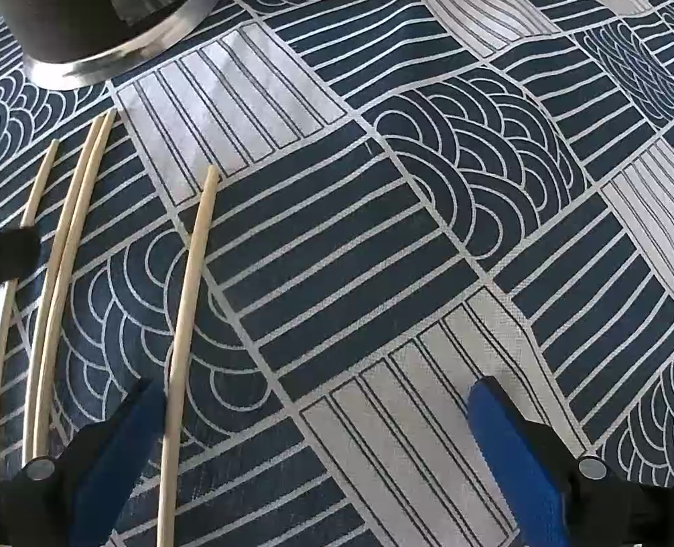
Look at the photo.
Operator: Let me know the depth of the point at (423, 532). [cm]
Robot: Approximately 10.5 cm.
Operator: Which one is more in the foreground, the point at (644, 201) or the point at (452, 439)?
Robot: The point at (452, 439).
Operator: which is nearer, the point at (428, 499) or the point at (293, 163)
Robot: The point at (428, 499).
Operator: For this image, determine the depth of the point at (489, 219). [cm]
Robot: Approximately 13.7 cm.
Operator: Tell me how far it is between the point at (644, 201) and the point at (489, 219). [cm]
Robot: Approximately 8.7 cm.
